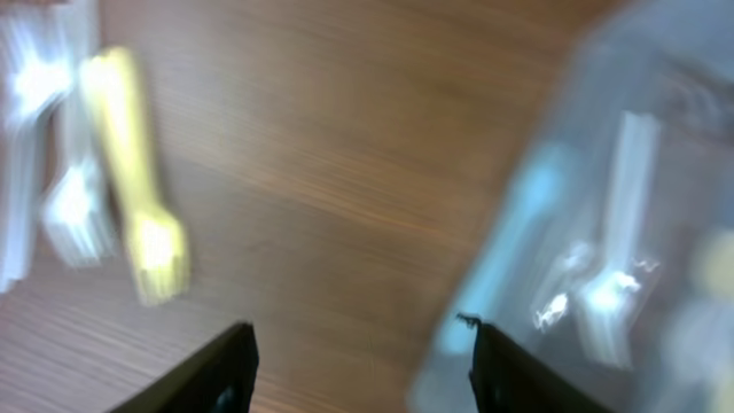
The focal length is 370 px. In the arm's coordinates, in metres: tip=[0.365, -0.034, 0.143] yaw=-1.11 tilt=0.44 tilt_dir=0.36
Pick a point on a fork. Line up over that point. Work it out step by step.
Fork: pixel (156, 242)
Where the gripper would land: (355, 253)
Error right in the image ~ -0.127 m
Error up in the image ~ 0.007 m
Image right, in the arm's axes = (cos(yaw), sin(yaw)) = (cos(-1.11), sin(-1.11)) = (0.445, -0.896)
Image up, in the arm's axes = (-sin(yaw), cos(yaw)) = (0.896, 0.445)
Move = error right * image right + error up * image up = -0.127 * (0.445, -0.896) + 0.007 * (0.896, 0.445) = (-0.050, 0.117) m
Goal = tip + move = (0.365, -0.034) + (-0.050, 0.117) = (0.315, 0.083) m
Length of the move = sqrt((-0.050)**2 + 0.117**2) = 0.127 m
Lined up to begin with (within 0.02 m)? 0.127 >= 0.02, so no
